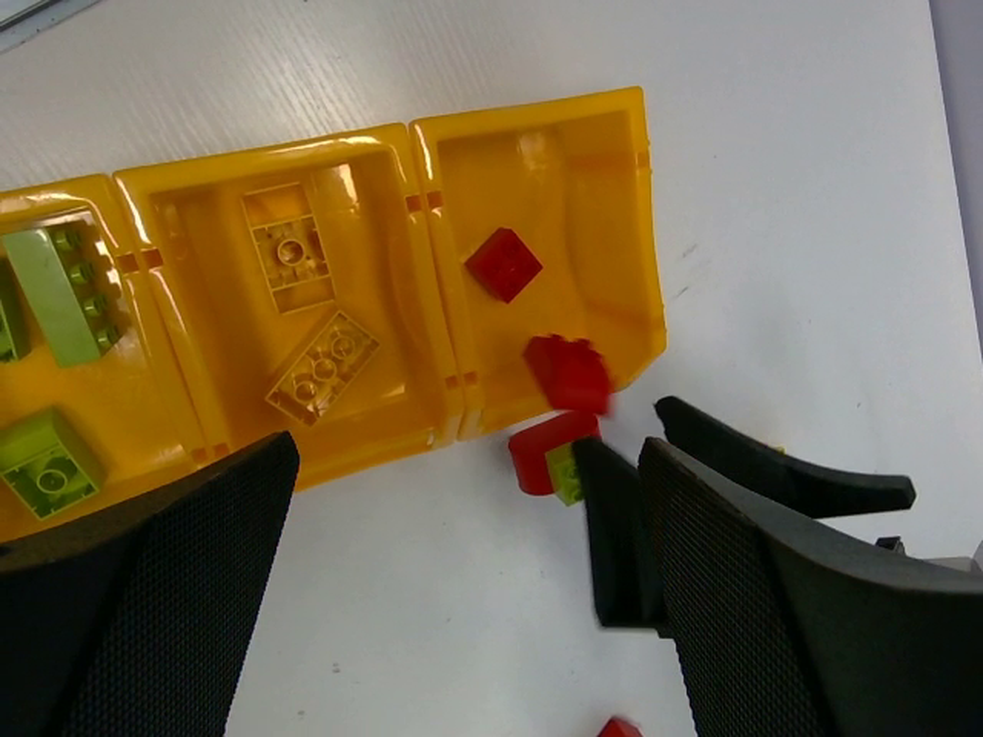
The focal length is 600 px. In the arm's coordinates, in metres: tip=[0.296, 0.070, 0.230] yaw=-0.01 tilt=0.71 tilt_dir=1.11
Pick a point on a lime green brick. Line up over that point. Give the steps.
Lime green brick: pixel (52, 272)
Going straight down, the gripper lands at: (354, 318)
Error right in the picture ≈ -0.135 m
Error up in the picture ≈ 0.029 m
Picture right, in the arm's axes = (cos(yaw), sin(yaw)) = (cos(-0.01), sin(-0.01)) = (1.000, -0.010)
Picture up, in the arm's axes = (-sin(yaw), cos(yaw)) = (0.010, 1.000)
Move = error right × picture right + error up × picture up = -0.135 × (1.000, -0.010) + 0.029 × (0.010, 1.000) = (-0.135, 0.030) m
Target = tip + move = (0.296, 0.070) + (-0.135, 0.030) = (0.161, 0.100) m
Length of the move = √((-0.135)² + 0.030²) = 0.138 m
Lined up to begin with (within 0.02 m)? 0.138 ≥ 0.02, so no
